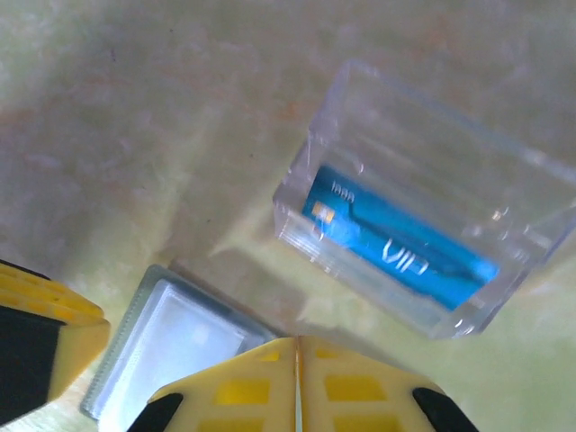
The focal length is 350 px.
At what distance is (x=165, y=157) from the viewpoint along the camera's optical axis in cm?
22.3

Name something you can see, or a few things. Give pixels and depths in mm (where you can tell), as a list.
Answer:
- blue card (405, 246): 156 mm
- clear box (423, 145)

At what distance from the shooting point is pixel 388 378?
0.221 ft

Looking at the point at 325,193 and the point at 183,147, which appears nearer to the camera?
the point at 325,193

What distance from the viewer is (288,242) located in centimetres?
20.3

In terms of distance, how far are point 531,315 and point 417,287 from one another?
6.6 cm

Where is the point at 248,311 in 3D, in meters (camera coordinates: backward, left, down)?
(-0.205, 0.024, 0.056)

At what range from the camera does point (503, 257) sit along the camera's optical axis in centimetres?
17.9

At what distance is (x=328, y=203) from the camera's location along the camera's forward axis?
6.51 inches

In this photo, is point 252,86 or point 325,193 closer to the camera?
point 325,193

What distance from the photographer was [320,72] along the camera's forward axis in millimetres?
207

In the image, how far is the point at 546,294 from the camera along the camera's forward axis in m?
0.17

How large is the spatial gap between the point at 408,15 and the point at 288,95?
0.08m

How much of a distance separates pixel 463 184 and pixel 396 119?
0.05 metres

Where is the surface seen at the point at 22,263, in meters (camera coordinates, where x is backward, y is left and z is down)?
(-0.240, 0.186, 0.032)

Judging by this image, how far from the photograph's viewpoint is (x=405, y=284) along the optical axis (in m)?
0.17

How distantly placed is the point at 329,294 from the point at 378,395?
0.423 ft

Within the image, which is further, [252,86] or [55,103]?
[55,103]
